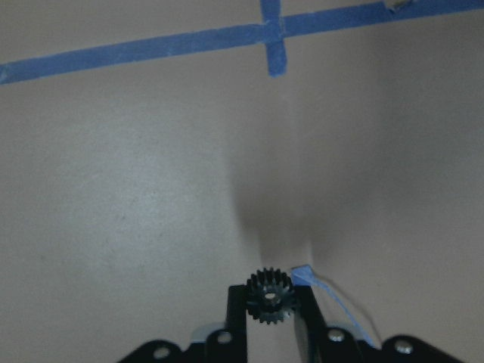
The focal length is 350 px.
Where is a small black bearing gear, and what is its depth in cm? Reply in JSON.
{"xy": [271, 296], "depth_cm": 15.4}
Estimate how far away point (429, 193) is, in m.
0.184
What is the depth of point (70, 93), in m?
0.180
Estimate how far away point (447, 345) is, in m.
0.199
